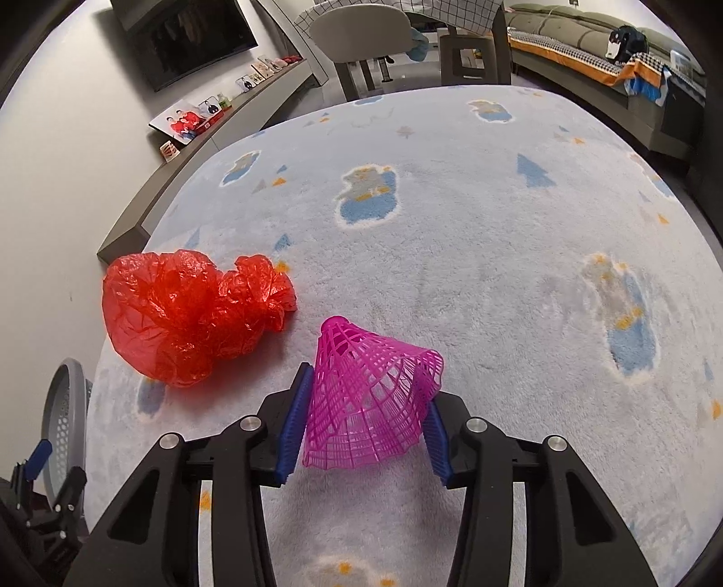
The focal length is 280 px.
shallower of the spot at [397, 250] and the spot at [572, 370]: The spot at [572, 370].
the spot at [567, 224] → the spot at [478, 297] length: 101 mm.
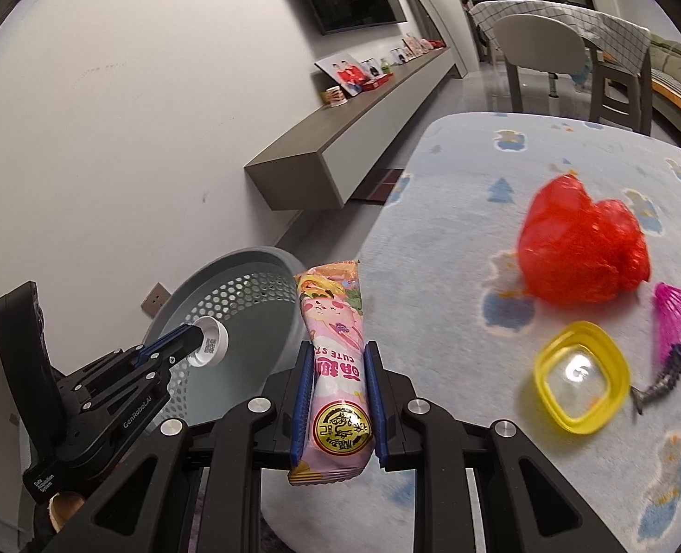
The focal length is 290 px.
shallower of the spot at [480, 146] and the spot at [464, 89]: The spot at [480, 146].
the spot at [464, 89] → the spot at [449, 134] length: 2365 mm.
